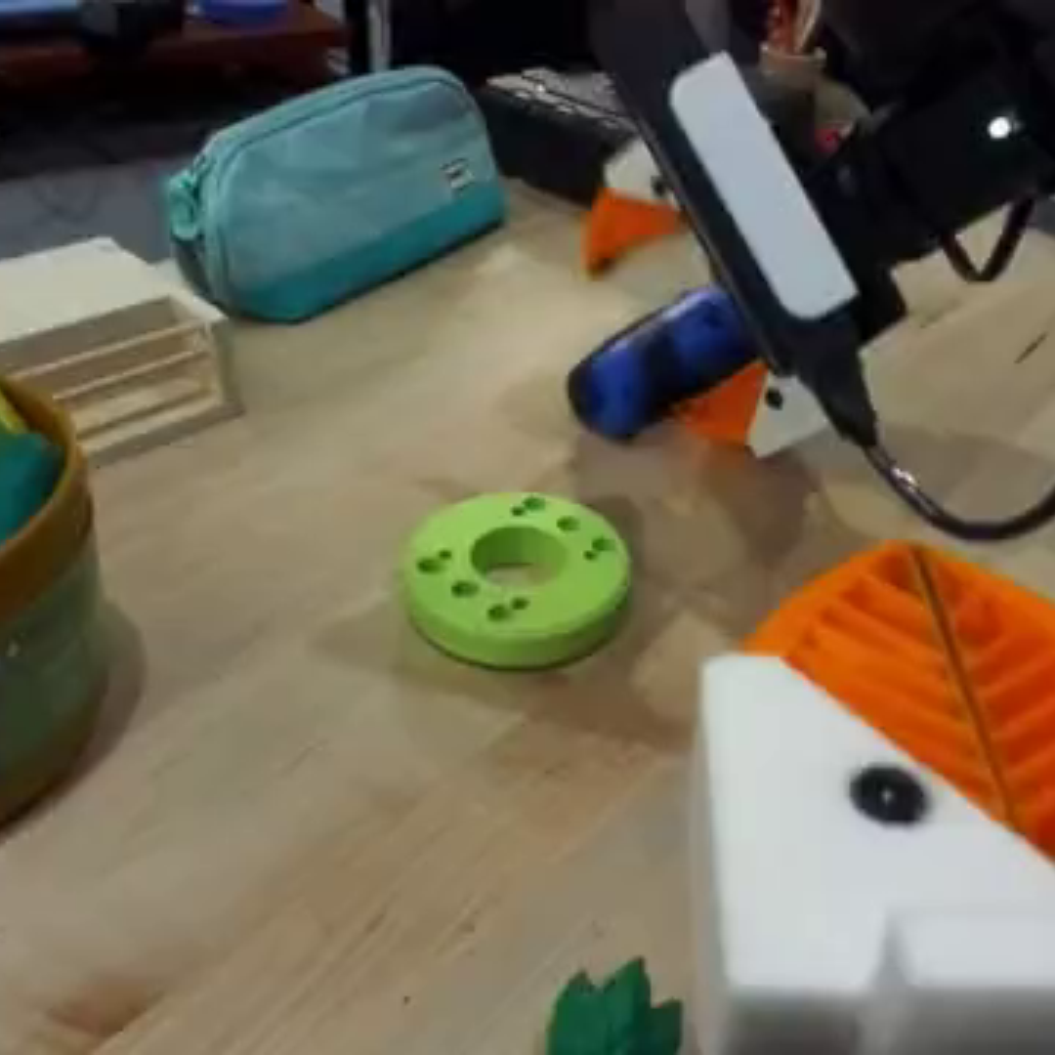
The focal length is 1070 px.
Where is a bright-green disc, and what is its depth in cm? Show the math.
Position in the image: (517, 561)
Edges: (402, 580), (628, 580)
Span in pixels = 628 − 402 = 226 px
Actual span ≈ 8.5 cm
Depth = focal length × actual span / span in pixels = 1070 × 8.5 / 226 = 40.2 cm
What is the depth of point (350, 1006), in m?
0.290
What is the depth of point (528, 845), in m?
0.336
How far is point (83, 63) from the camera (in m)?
1.274
